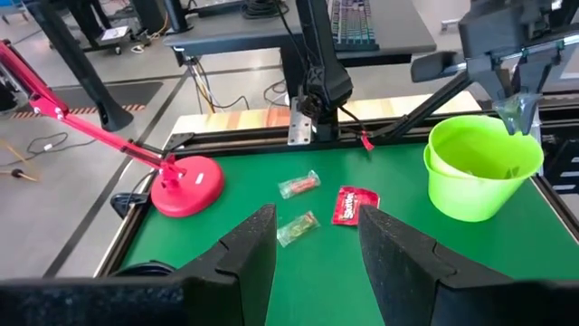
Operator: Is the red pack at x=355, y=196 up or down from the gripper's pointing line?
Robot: down
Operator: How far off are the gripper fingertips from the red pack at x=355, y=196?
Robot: 17.0 in
